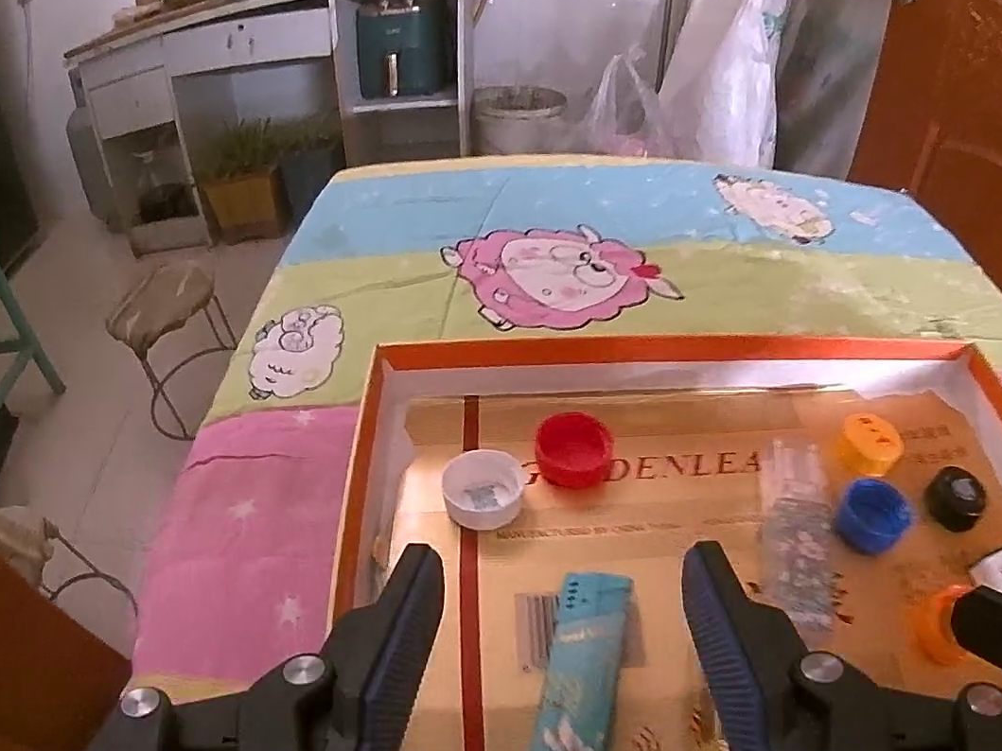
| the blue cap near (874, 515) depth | 20cm |
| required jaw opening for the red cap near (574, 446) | 3cm |
